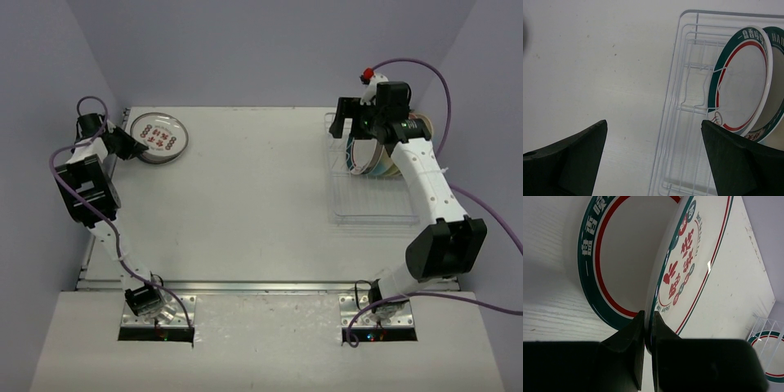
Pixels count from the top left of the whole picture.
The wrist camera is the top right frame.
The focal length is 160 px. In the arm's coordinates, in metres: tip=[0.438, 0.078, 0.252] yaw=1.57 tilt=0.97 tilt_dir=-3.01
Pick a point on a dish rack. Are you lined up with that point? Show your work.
Dish rack: pixel (671, 102)
Going straight down, the gripper lands at: (675, 120)
Error right in the picture ~ -0.007 m
Error up in the picture ~ 0.046 m
Picture right, in the arm's axes = (cos(yaw), sin(yaw)) = (cos(1.57), sin(1.57)) = (0.001, 1.000)
Picture up, in the arm's axes = (-sin(yaw), cos(yaw)) = (-1.000, 0.001)
Move = error right * picture right + error up * picture up = -0.007 * (0.001, 1.000) + 0.046 * (-1.000, 0.001) = (-0.046, -0.007) m
Target = tip + move = (0.438, 0.078) + (-0.046, -0.007) = (0.392, 0.071) m
Distance to move = sqrt((-0.046)**2 + (-0.007)**2) = 0.047 m
Lined up (within 0.02 m)? 0.047 >= 0.02, so no
